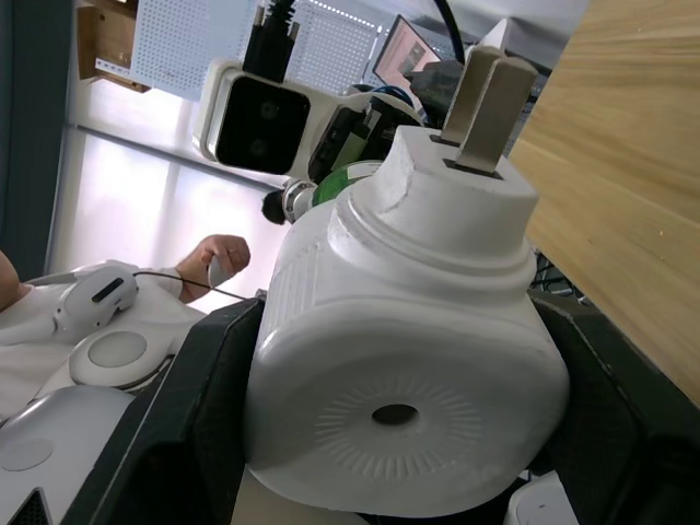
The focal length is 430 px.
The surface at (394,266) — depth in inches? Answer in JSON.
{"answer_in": 2.6}
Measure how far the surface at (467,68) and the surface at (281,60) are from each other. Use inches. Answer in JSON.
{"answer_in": 5.7}
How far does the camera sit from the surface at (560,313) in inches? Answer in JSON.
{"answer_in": 3.1}
